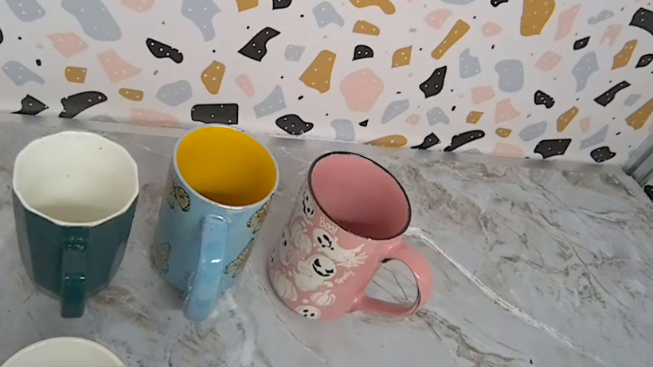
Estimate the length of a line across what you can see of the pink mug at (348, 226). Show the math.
Actual span ≈ 12.8 cm
Edge pixels: (346, 152), (351, 311)
Span in the image = √((351 - 346)² + (311 - 152)²) = 159 px
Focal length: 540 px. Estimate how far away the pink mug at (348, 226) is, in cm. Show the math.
Depth = focal length × actual span / span in the image = 540 × 12.8 / 159 = 43.5 cm
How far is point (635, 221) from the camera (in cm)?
71.2
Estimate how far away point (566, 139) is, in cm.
77.2
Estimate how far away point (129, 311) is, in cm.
43.8
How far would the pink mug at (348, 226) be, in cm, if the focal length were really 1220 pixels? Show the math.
Depth = focal length × actual span / span in the image = 1220 × 12.8 / 159 = 98.2 cm
